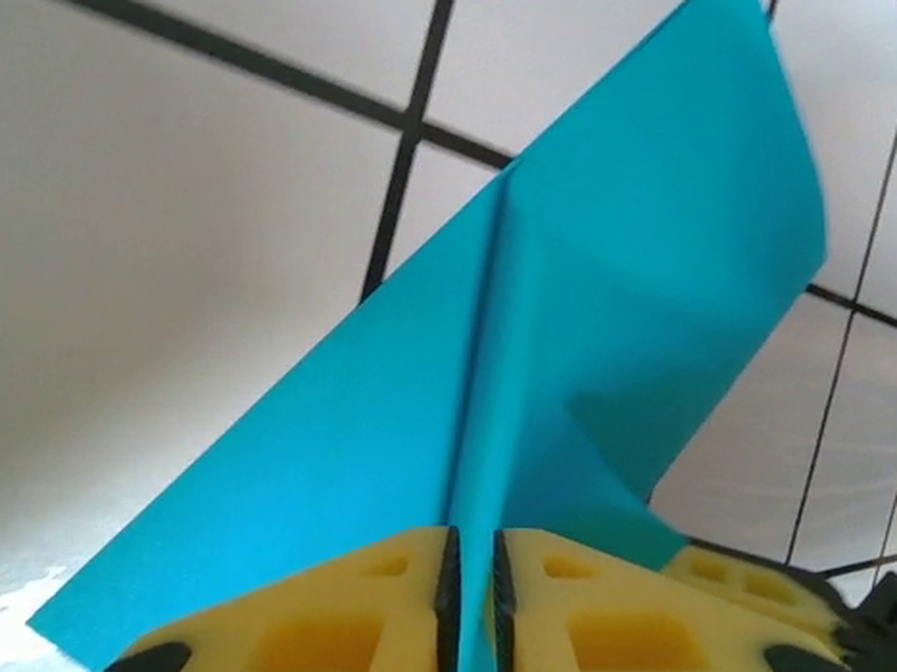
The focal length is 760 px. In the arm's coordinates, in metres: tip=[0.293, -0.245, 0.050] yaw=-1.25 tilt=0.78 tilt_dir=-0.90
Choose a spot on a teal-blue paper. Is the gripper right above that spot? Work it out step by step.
Teal-blue paper: at (533, 367)
Where the gripper would land: (304, 454)
Offset right in the picture ≈ 0.052 m
Offset up in the picture ≈ 0.004 m
Picture right, in the arm's axes = (cos(yaw), sin(yaw)) = (cos(-1.25), sin(-1.25)) = (0.315, -0.949)
Picture up, in the arm's axes = (-sin(yaw), cos(yaw)) = (0.949, 0.315)
Move = offset right × picture right + offset up × picture up = 0.052 × (0.315, -0.949) + 0.004 × (0.949, 0.315) = (0.020, -0.048) m
New position = tip + move = (0.293, -0.245) + (0.020, -0.048) = (0.313, -0.293) m
Distance to move = √(0.020² + (-0.048)²) = 0.052 m
Lined up (within 0.02 m)? 0.052 ≥ 0.02, so no
